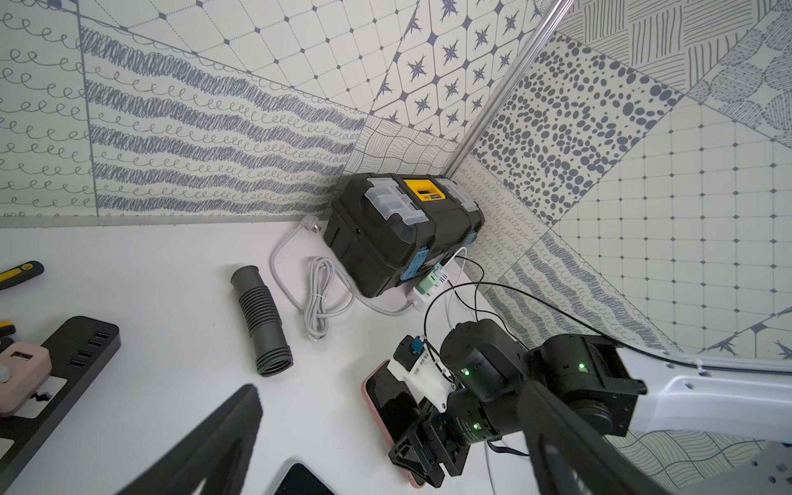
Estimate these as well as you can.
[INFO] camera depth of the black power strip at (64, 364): 28.3 cm
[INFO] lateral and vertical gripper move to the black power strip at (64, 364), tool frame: left 33.3 cm; down 14.5 cm
